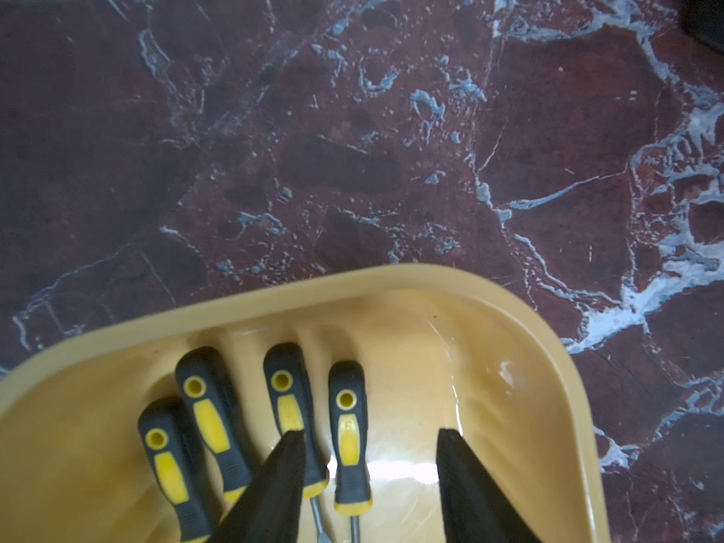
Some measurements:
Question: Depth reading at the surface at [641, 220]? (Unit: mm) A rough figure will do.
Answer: approx. 146 millimeters

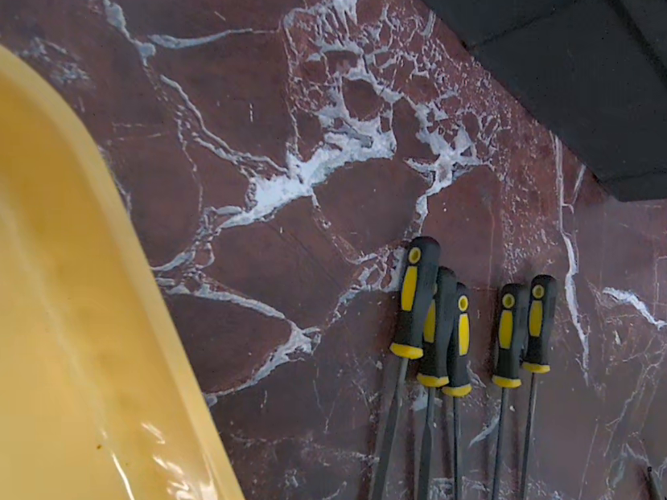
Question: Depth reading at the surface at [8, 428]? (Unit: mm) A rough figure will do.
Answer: approx. 183 millimeters

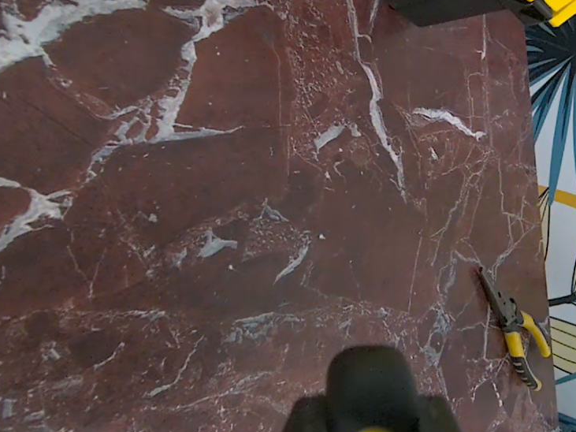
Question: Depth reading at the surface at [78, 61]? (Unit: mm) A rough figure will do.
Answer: approx. 267 millimeters

